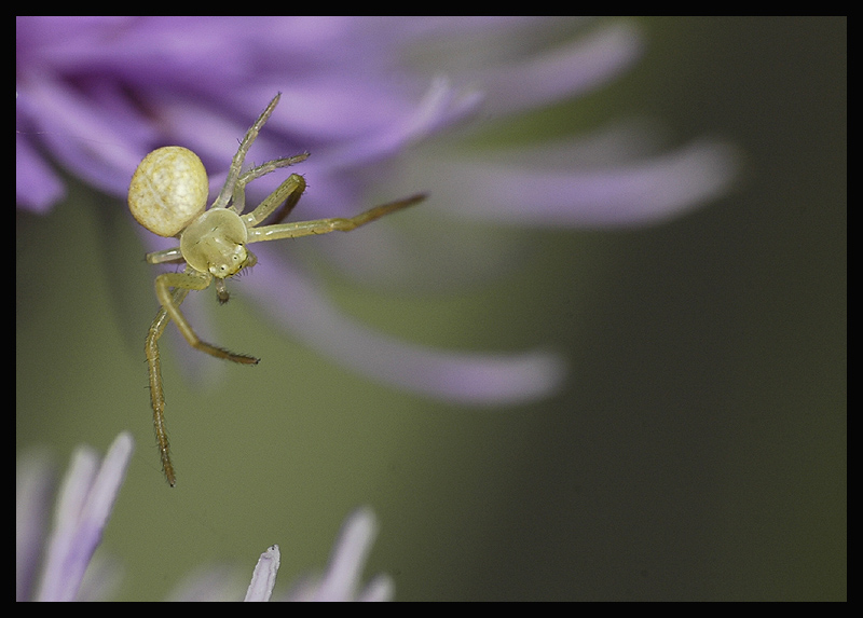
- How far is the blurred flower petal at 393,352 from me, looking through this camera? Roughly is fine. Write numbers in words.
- Two inches
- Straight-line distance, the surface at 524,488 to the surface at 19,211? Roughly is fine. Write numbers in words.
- One inch
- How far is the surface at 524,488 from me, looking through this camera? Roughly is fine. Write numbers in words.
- Two inches
